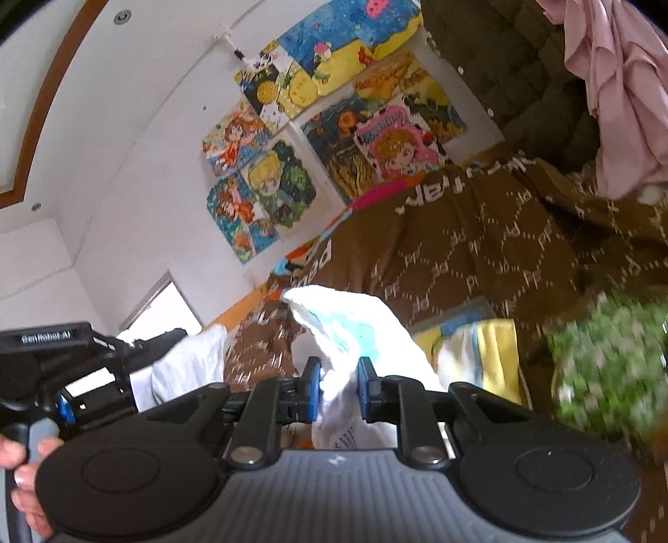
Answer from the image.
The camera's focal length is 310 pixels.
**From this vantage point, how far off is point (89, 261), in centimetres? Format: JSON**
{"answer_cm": 183.7}

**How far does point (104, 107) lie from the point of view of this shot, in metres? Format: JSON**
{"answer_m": 1.281}

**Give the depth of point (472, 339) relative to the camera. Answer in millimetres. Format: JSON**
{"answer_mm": 287}

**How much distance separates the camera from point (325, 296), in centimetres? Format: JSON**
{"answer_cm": 16.4}

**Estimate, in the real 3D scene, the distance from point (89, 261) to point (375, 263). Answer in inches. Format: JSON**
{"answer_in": 93.3}

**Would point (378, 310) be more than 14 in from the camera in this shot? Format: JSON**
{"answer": false}

